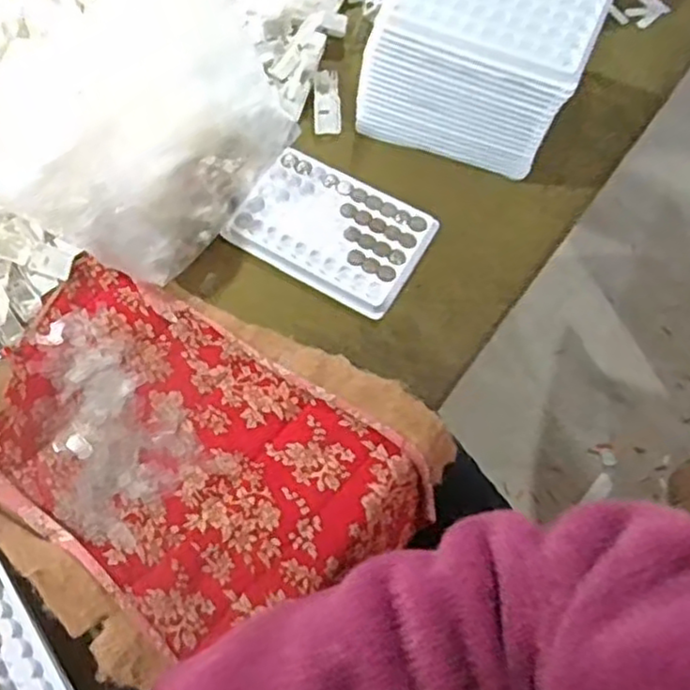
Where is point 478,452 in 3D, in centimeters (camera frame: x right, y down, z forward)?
(20.9, 18.8, 124.3)

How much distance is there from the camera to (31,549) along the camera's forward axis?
13.87 inches

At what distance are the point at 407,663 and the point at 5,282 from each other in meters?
0.34

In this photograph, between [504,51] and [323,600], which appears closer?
[323,600]

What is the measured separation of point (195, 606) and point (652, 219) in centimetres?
139.9

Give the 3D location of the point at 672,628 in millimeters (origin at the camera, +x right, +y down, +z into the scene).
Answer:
(108, 99, 266)

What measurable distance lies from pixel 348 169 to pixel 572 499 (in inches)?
35.62

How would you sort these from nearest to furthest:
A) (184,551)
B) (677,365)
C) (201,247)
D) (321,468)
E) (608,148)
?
(184,551) < (321,468) < (201,247) < (608,148) < (677,365)

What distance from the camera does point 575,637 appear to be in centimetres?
28.5

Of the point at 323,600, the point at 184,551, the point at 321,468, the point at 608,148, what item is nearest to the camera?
the point at 323,600

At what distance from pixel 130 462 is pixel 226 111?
246 mm

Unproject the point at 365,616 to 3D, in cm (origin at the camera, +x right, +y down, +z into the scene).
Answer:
(0.6, 12.1, 30.9)

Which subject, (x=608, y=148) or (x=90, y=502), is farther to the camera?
(x=608, y=148)

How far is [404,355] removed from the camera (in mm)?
476

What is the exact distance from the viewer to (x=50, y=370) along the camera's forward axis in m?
0.41

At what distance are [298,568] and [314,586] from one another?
1.4 cm

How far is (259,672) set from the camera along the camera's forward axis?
0.29 m

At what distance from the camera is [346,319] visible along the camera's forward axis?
0.48m

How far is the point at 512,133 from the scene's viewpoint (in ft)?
1.68

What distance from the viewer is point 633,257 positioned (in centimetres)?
149.6

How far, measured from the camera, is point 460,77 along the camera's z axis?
1.599 feet

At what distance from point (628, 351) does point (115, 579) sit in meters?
1.22
